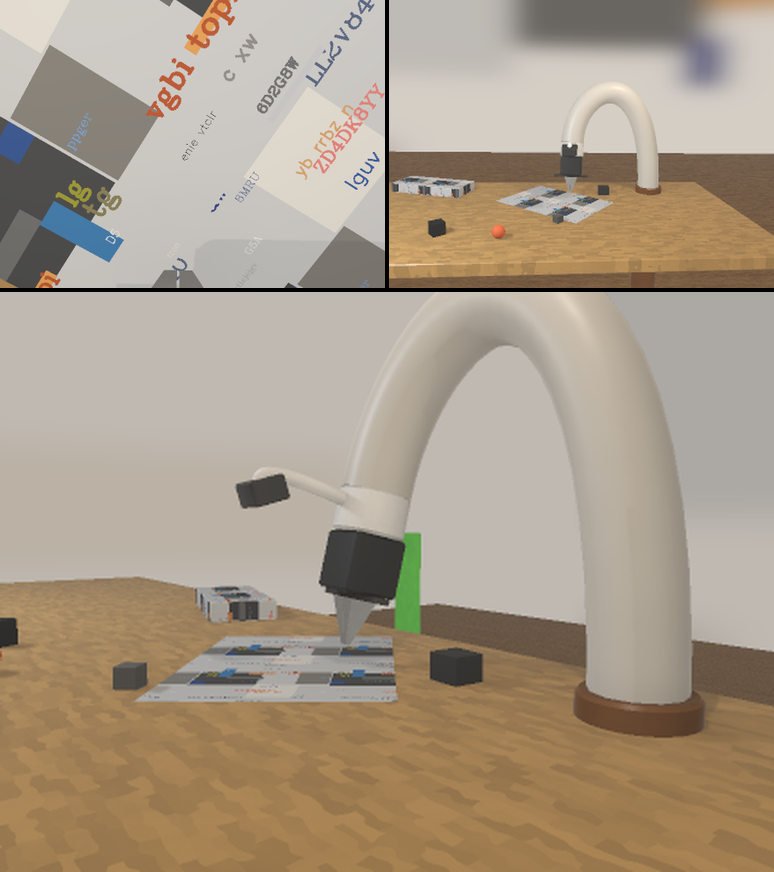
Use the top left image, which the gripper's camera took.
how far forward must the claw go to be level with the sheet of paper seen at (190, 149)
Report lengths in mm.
Approx. 30 mm.
